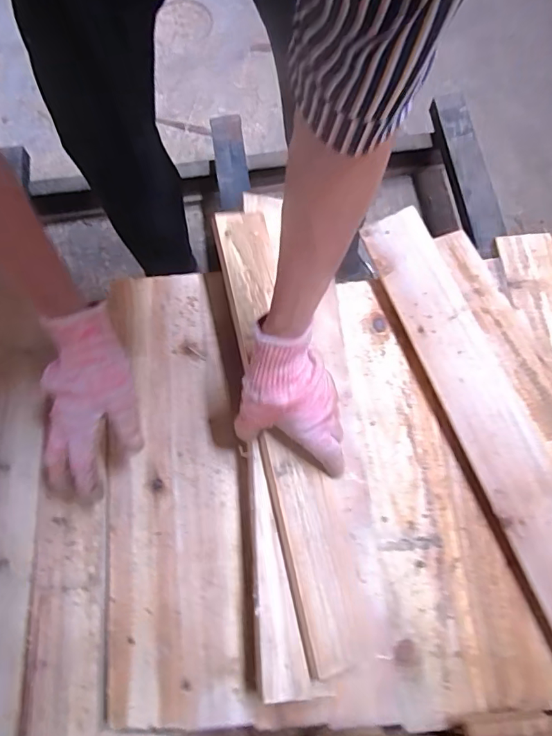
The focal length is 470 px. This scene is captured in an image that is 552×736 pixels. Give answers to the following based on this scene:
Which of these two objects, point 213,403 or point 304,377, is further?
point 213,403

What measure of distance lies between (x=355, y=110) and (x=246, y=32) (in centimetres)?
121.6

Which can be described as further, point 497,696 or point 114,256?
point 114,256

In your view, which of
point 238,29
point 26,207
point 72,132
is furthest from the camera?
point 238,29

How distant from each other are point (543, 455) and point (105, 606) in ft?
1.610

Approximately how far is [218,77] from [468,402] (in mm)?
1057

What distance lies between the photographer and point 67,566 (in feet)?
1.632

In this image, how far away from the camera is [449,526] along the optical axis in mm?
511

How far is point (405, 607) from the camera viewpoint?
0.488 m

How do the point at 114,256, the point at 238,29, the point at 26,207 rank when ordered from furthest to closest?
the point at 238,29
the point at 114,256
the point at 26,207

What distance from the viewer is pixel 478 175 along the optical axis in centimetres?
93.5

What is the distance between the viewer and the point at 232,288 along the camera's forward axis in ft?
1.703

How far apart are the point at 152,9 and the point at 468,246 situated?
448 mm

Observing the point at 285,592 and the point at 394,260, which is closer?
the point at 285,592

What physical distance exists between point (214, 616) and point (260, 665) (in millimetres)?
78

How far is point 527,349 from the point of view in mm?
549

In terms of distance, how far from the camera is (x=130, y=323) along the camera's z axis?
1.887 ft

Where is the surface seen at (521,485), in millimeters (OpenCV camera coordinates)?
(255, 123, 495)

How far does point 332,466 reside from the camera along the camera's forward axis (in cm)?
46.7

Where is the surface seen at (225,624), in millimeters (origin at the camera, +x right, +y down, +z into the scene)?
(-54, 267, 483)

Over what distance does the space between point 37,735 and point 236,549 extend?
0.261 meters

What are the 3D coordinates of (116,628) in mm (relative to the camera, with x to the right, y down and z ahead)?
(-167, 272, 482)

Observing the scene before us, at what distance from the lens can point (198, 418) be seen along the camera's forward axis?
54.1cm
